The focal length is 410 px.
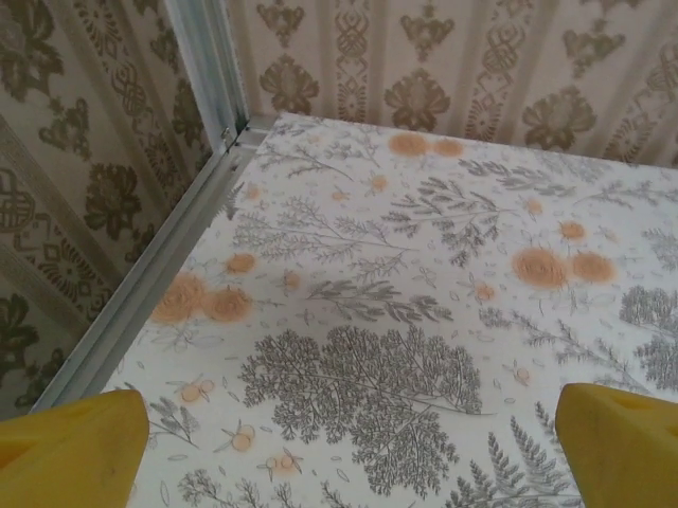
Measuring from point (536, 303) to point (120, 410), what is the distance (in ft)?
0.947

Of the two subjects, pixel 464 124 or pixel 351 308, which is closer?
pixel 351 308

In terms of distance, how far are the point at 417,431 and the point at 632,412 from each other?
0.192 m

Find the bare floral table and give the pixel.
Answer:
[360,275]

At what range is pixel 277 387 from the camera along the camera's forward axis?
0.877 feet

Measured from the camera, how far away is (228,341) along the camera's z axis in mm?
289

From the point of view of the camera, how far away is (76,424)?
0.243ft

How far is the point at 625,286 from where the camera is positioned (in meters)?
0.311

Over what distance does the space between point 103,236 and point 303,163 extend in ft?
0.628

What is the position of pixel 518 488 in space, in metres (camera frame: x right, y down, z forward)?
(0.098, 0.131, 0.228)

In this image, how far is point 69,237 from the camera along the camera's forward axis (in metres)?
0.318

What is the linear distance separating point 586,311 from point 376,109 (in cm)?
28.8

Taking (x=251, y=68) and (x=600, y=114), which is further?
(x=251, y=68)

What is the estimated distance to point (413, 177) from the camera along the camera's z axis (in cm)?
39.2

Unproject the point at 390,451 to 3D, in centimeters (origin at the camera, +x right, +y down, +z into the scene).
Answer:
(2.8, 11.6, 24.2)

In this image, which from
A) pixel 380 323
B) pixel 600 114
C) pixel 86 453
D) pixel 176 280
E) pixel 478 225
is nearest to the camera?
pixel 86 453

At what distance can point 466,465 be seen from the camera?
9.31 inches

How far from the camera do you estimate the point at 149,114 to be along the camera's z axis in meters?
0.379
